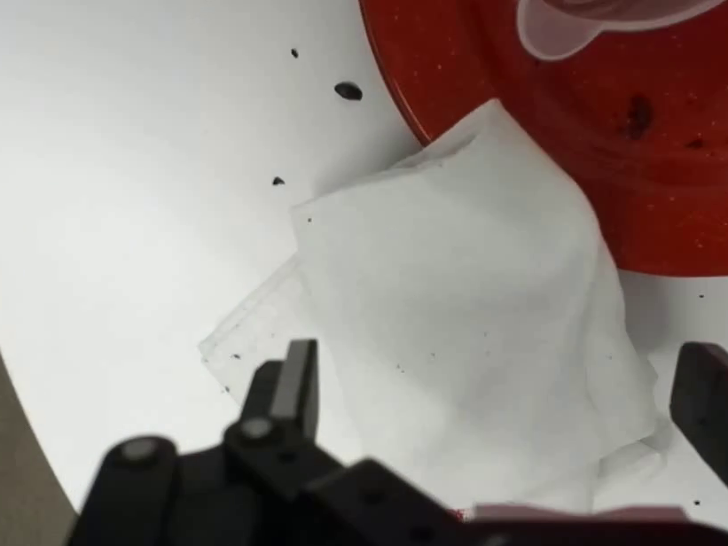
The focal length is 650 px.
Quick one: depth of the round white table at (x=95, y=191)? Round it.
=> 31 cm.
How far away does the white folded towel at (x=459, y=280) sit from the point where this was shot? Round it.
=> 25 cm.
Pixel (x=223, y=344) — depth? Round it.
=> 32 cm.
Say the depth of pixel (x=64, y=1). Round it.
=> 29 cm.
Which of pixel (x=641, y=230) and pixel (x=11, y=411) is the camera farther from?
=> Pixel (x=11, y=411).
Give me the direct distance from the round white table at (x=95, y=191) to the white folded towel at (x=459, y=280). Round it.
=> 18 cm.
How far back from pixel (x=620, y=89) is pixel (x=183, y=254) along the optical axis? Round it.
=> 5 cm.
